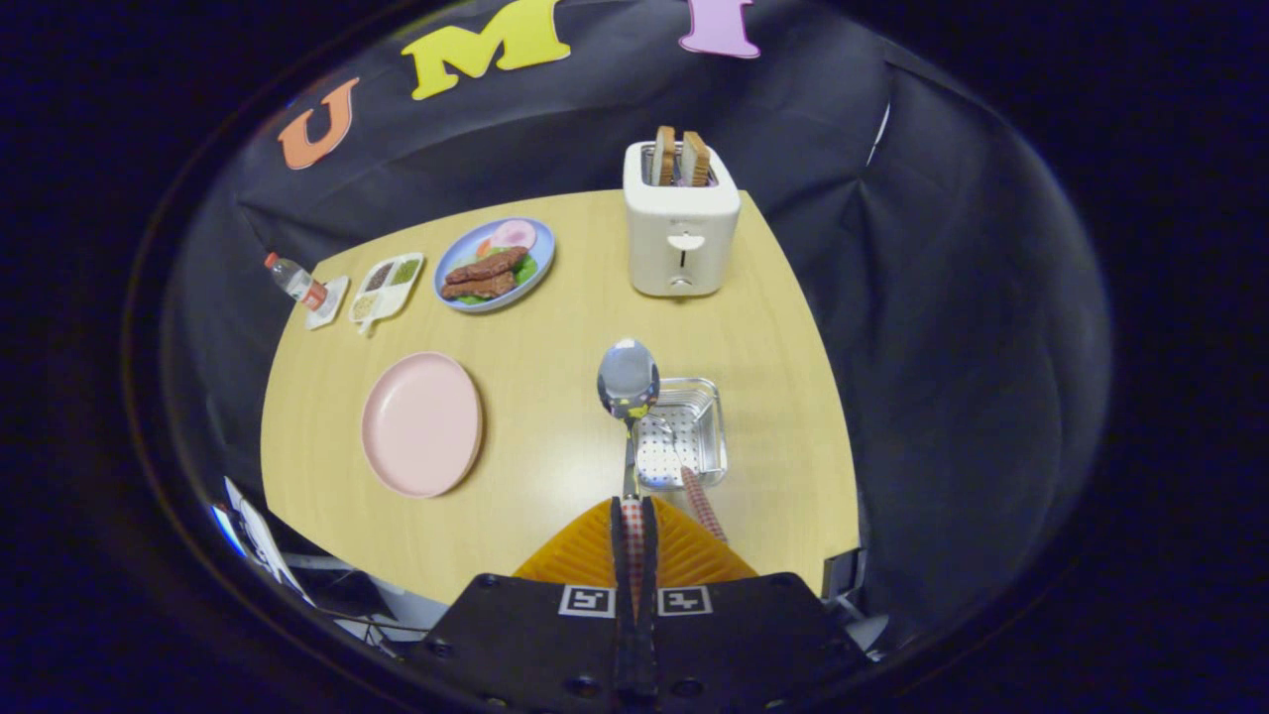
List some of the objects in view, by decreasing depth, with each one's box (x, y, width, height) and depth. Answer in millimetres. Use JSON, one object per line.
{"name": "blue plate", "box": [433, 216, 122, 96], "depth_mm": 455}
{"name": "grilled meat", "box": [445, 246, 83, 39], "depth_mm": 407}
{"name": "grilled meat", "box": [441, 271, 76, 28], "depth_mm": 397}
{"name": "metal tray", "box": [634, 378, 94, 113], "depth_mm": 340}
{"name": "pink plate", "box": [362, 352, 120, 146], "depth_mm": 334}
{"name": "bread slice", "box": [645, 126, 30, 59], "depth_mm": 310}
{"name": "white toaster", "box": [623, 142, 118, 155], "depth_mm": 309}
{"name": "bread slice", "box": [680, 131, 30, 55], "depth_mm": 292}

